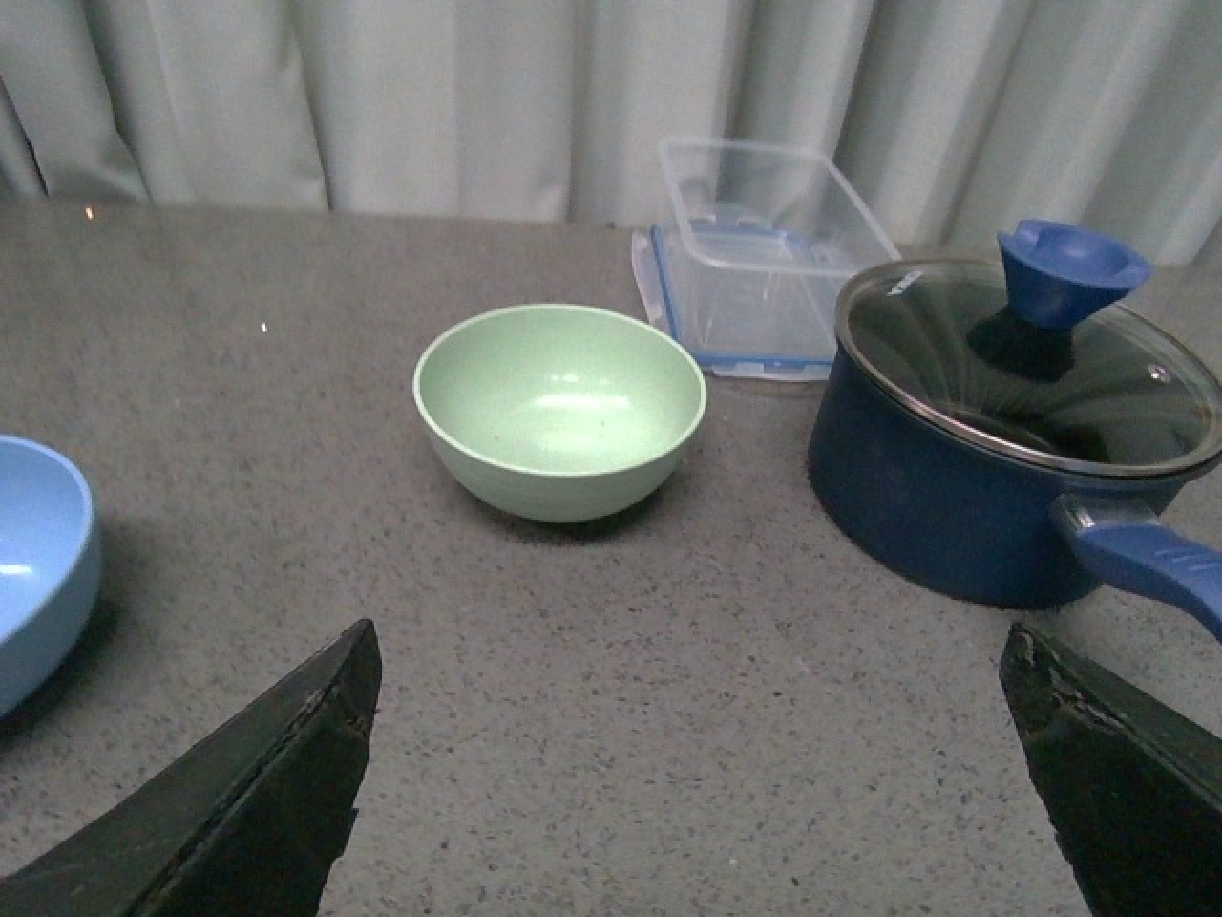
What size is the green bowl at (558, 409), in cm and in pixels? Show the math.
Real span ≈ 12.9 cm
Edges: (421, 412), (703, 412)
Apparent span = 703 - 421 = 282 px
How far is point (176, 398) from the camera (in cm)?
41.6
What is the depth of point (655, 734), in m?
0.281
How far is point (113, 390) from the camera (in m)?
0.418
